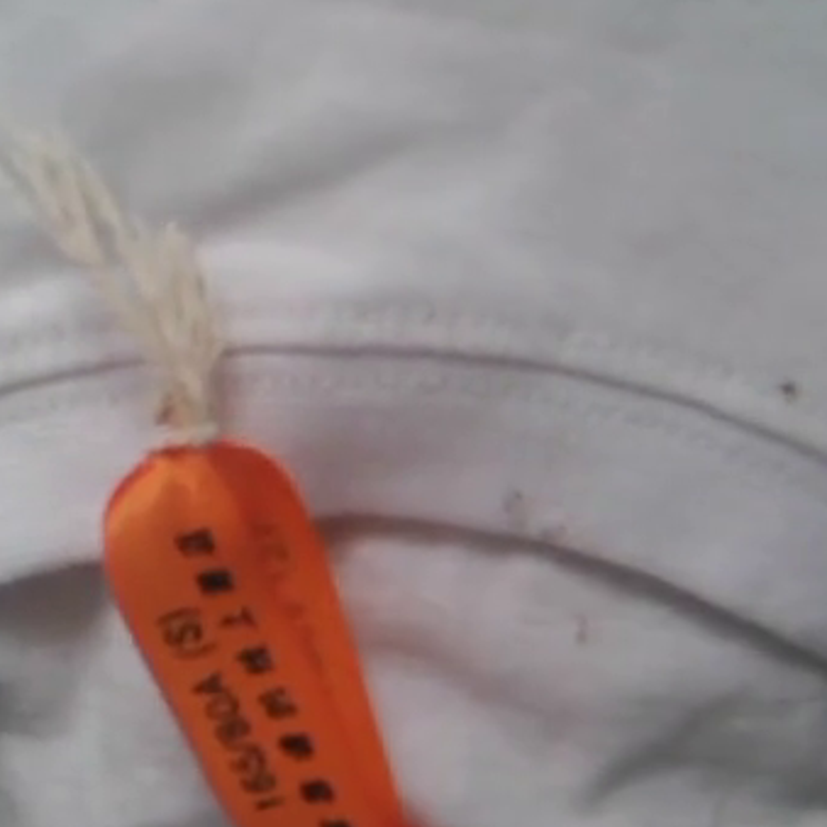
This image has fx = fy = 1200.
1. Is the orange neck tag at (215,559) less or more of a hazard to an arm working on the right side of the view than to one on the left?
less
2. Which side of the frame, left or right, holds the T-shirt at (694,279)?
right
